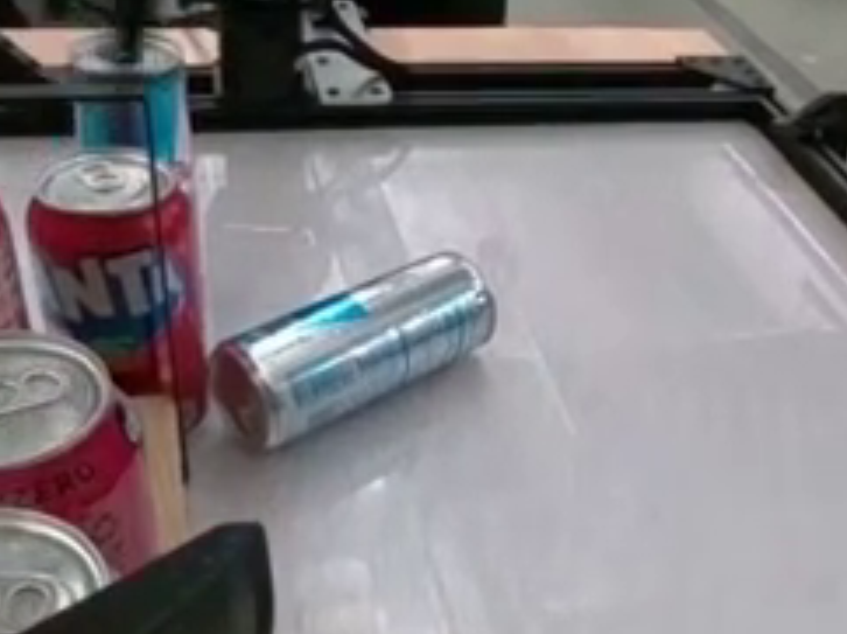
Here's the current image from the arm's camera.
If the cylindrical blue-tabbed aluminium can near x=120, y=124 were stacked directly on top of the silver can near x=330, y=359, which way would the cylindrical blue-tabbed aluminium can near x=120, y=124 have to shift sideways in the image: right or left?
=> Right.
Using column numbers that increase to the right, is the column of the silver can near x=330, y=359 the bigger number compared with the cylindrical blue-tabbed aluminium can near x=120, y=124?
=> Yes.
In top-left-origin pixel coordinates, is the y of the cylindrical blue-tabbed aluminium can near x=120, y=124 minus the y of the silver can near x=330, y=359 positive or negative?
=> Negative.
